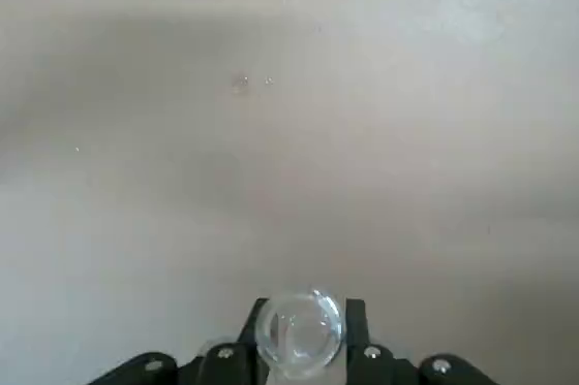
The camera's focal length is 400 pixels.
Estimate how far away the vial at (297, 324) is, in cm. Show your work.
Real span ≈ 2.8 cm
Edges: (293, 293), (306, 378)
Apparent span = √((306 - 293)² + (378 - 293)²) = 86 px
Depth = focal length × real span / apparent span = 400 × 2.8 / 86 = 13.0 cm
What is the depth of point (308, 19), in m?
0.34
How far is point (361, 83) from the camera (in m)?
0.33
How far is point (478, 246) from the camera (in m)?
0.30
